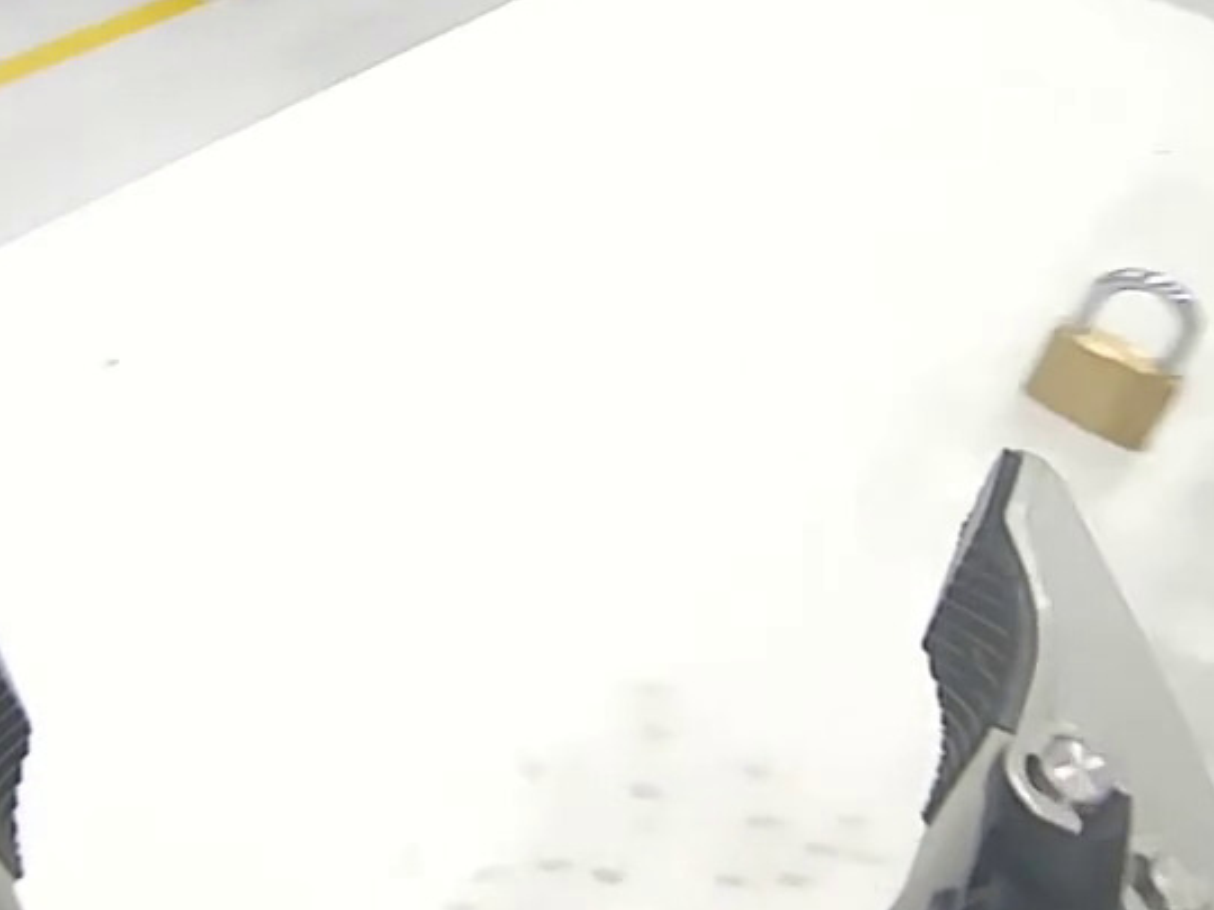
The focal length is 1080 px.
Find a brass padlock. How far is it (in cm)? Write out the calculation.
Position in the image: (1100, 383)
Edges: (1068, 320), (1182, 383)
Size in the image = √((1182 − 1068)² + (383 − 320)²) = 130 px
True size ≈ 4.1 cm
Depth = focal length × true size / size in the image = 1080 × 4.1 / 130 = 34.1 cm
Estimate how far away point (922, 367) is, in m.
0.397
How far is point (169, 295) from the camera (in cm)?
43.5
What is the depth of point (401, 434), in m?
0.380
